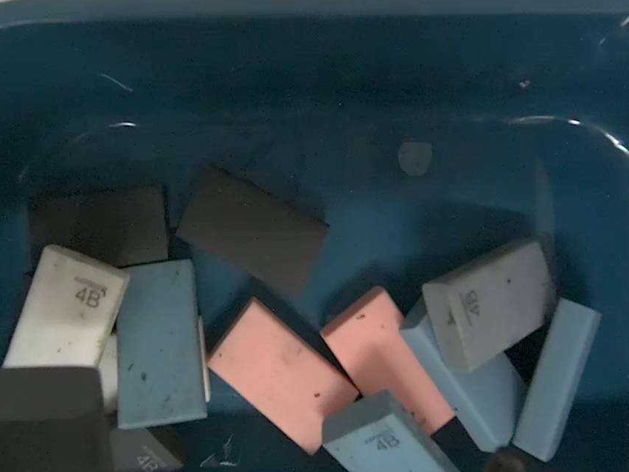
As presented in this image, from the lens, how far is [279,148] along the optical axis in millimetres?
166

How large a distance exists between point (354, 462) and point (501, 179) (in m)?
0.098

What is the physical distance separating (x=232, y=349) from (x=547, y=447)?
3.81 inches

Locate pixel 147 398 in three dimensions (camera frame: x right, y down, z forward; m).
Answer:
(-0.049, 0.044, 0.142)

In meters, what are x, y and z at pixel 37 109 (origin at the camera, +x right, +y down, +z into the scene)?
(-0.081, -0.034, 0.133)

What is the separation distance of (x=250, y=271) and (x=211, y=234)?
17mm

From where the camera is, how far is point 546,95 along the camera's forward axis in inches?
6.64

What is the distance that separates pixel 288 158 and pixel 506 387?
0.096 meters

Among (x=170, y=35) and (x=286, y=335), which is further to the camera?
(x=286, y=335)

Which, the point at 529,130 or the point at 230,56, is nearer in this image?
the point at 230,56

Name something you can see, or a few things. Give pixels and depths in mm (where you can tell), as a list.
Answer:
- black eraser (28,448)
- storage box (305,3)
- grey eraser (486,303): 159 mm
- light blue eraser (160,344): 146 mm
- white eraser (67,310): 134 mm

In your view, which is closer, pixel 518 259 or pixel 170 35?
pixel 170 35

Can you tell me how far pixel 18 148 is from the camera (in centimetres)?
14.1

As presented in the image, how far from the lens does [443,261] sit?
7.05 inches

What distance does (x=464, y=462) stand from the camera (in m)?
0.184

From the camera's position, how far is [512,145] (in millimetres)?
177

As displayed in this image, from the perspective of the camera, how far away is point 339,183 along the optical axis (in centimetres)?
17.1

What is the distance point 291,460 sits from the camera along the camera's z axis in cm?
17.6
